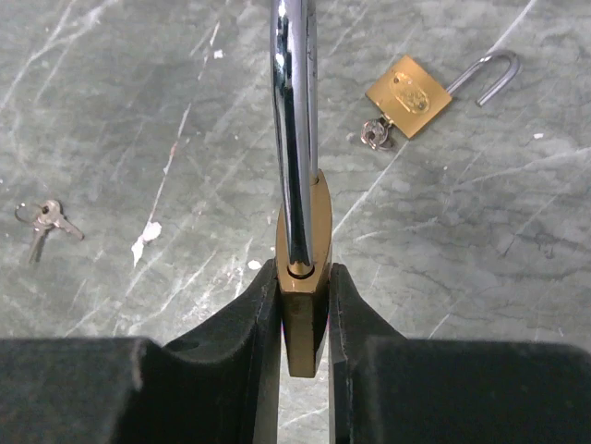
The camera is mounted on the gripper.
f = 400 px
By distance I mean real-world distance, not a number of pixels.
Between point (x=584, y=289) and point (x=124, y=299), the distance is twenty-seven centimetres.
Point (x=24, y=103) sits thirty-three centimetres from the camera.
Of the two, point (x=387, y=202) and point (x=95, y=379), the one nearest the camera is point (x=95, y=379).
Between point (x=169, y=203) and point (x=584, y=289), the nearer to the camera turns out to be point (x=584, y=289).
